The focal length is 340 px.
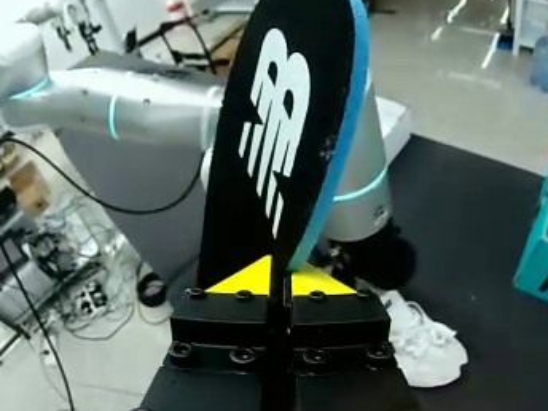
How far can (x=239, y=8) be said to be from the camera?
175.57 inches

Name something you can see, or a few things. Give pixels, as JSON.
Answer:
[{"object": "black insole", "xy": [282, 136]}]

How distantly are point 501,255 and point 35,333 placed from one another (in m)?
2.183

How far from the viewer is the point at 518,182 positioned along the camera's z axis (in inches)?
24.65

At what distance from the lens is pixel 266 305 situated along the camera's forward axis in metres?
0.091

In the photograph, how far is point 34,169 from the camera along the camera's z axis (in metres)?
2.296

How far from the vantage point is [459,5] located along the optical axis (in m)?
3.020

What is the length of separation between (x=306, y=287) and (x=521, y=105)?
247.8cm

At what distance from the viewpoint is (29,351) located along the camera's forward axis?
4.767ft

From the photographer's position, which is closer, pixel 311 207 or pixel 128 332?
pixel 311 207

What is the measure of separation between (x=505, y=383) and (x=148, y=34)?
17.833 feet

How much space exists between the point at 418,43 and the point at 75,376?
356.4 centimetres

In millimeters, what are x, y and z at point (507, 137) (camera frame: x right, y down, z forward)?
(1426, -344, 1677)

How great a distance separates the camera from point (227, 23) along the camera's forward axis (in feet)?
14.559

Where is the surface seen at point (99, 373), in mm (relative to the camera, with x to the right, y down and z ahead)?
(-835, 867, 1351)

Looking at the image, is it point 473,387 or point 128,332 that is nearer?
point 473,387

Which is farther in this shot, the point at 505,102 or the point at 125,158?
the point at 505,102

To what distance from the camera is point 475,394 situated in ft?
1.341
